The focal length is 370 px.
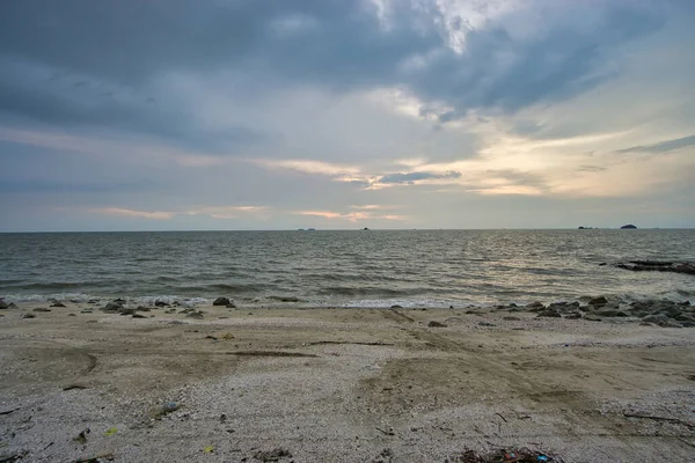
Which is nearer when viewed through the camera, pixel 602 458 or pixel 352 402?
pixel 602 458

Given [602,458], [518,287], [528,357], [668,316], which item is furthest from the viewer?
[518,287]

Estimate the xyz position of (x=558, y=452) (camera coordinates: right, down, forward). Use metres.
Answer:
(2.64, 2.75, 4.59)

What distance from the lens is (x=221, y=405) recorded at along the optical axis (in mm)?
5648

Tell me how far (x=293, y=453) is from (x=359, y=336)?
6.03 meters

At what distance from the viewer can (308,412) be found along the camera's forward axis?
550 centimetres

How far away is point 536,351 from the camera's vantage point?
9.09 meters

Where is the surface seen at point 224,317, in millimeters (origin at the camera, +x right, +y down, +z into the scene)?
(-4592, 3212, 13719)

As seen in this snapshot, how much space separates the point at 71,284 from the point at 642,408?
28443mm

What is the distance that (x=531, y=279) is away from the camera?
92.7 feet

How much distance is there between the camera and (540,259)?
145 feet

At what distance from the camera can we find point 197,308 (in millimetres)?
16422

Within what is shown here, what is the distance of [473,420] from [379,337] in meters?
5.15

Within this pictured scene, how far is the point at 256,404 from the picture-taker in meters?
5.71

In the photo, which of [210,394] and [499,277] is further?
[499,277]

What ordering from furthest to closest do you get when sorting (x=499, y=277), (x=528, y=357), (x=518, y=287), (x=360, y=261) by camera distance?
1. (x=360, y=261)
2. (x=499, y=277)
3. (x=518, y=287)
4. (x=528, y=357)

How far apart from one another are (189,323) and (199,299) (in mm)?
7811

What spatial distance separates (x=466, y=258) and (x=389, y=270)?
55.1 ft

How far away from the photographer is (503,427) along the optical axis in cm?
512

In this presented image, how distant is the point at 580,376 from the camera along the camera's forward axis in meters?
7.13

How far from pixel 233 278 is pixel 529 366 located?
22.6m

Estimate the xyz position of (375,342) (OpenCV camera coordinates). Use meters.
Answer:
(0.75, 2.92, 9.73)
